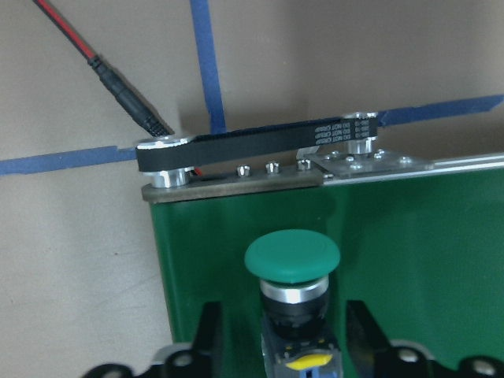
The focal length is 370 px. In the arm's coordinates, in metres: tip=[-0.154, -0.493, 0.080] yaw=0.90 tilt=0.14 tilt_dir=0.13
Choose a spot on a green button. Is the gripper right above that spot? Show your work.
Green button: pixel (286, 256)
Going straight down, the gripper lands at: (282, 321)
Error right in the picture ≈ 0.000 m
Error up in the picture ≈ 0.033 m
Picture right, in the arm's axes = (cos(yaw), sin(yaw)) = (cos(0.90), sin(0.90)) = (0.622, 0.783)
Picture up, in the arm's axes = (-sin(yaw), cos(yaw)) = (-0.783, 0.622)
Move = error right * picture right + error up * picture up = 0.000 * (0.622, 0.783) + 0.033 * (-0.783, 0.622) = (-0.026, 0.021) m
New position = tip + move = (-0.154, -0.493) + (-0.026, 0.021) = (-0.180, -0.472) m
Distance to move = sqrt((-0.026)^2 + 0.021^2) = 0.033 m
Lined up (within 0.02 m)? 0.033 >= 0.02, so no
